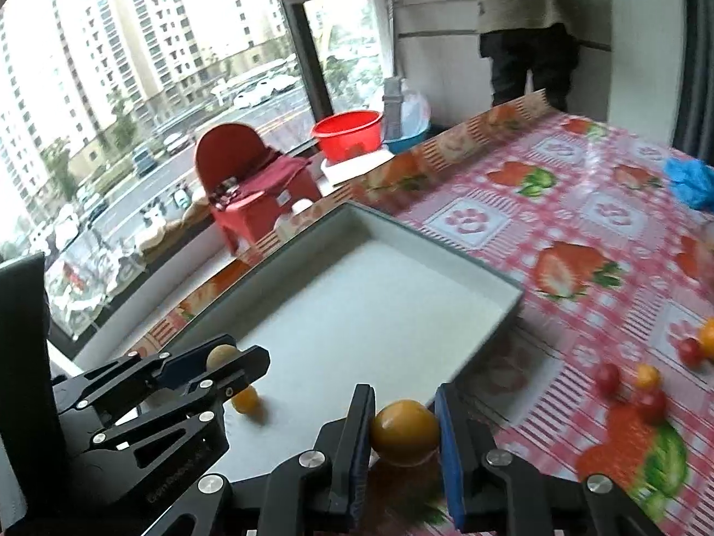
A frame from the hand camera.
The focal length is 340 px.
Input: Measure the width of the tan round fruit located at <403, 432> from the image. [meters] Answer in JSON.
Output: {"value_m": 0.022}
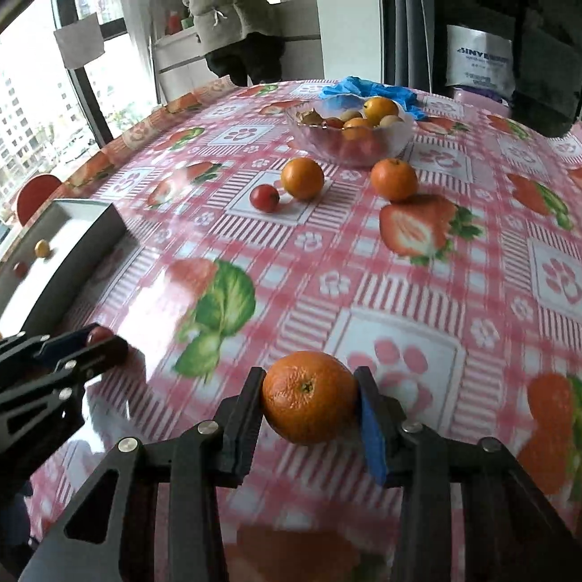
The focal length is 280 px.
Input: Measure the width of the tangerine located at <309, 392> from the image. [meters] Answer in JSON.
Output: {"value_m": 0.035}
